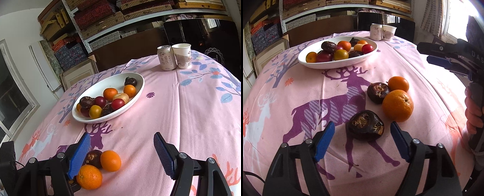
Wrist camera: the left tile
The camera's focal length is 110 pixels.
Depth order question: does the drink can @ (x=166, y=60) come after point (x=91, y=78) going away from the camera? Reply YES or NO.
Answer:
NO
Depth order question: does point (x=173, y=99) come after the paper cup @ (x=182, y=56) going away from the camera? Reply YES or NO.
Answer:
NO
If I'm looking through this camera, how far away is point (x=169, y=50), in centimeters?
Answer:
approximately 33.2 cm
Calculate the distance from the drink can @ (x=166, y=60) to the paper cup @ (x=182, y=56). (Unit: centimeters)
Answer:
approximately 6.2 cm
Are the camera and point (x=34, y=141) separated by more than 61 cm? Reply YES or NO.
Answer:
NO
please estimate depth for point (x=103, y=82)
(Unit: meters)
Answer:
approximately 0.459 m
